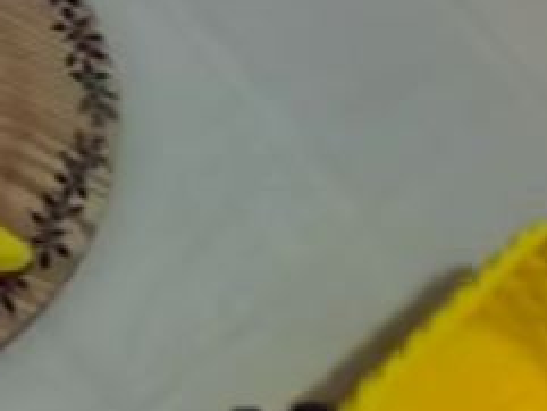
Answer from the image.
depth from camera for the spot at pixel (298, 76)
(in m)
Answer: The spot at pixel (298, 76) sits about 0.519 metres away.
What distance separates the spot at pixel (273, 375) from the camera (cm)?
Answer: That's 43.8 centimetres.
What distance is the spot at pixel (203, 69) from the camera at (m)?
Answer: That's 0.495 metres.
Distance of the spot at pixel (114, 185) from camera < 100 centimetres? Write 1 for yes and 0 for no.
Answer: 1
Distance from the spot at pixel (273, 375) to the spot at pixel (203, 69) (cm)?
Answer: My estimate is 17.7 centimetres.
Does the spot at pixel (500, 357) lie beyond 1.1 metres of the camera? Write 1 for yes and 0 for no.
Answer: 0
